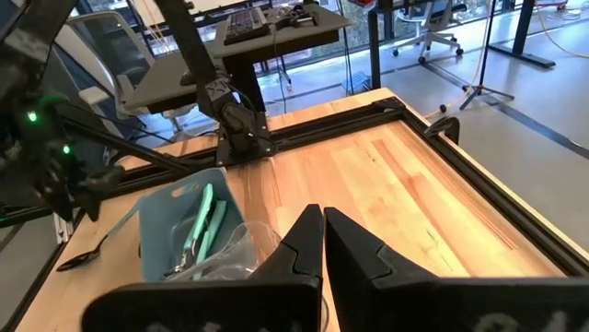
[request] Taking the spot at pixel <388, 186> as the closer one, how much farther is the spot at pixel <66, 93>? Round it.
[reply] 1.06 m.
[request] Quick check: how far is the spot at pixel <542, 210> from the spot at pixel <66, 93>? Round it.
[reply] 2.51 m.
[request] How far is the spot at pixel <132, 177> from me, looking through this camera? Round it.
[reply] 0.68 m.
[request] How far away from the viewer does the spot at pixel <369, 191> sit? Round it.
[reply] 0.52 m.
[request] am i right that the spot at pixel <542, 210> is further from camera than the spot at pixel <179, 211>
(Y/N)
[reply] Y.
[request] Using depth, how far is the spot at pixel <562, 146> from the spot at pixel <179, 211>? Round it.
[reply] 2.17 m.
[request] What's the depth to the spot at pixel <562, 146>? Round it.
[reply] 1.75 m.
